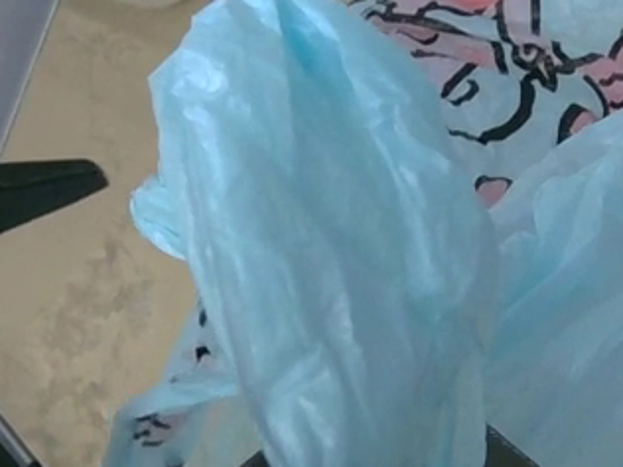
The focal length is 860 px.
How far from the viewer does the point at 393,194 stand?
0.326 ft

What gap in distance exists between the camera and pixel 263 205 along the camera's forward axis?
3.71 inches

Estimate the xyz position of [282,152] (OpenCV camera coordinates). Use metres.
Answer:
(-0.003, -0.009, 0.097)

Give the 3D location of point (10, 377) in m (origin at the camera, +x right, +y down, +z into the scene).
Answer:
(-0.228, 0.110, 0.689)

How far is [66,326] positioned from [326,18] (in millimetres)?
580

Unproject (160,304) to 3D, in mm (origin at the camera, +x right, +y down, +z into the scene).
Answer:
(-97, 47, 582)

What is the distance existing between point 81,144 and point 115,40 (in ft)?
0.270

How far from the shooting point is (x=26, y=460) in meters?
0.660

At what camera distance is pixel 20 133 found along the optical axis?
28.75 inches

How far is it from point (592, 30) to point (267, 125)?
23.6cm

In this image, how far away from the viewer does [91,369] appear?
2.039 feet

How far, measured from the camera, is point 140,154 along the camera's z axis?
2.018 feet

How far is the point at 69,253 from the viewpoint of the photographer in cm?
65.6

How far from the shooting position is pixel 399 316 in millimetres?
95

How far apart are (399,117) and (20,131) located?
2.223 ft

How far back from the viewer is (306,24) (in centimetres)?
10.6

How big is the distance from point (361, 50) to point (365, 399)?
1.69 inches
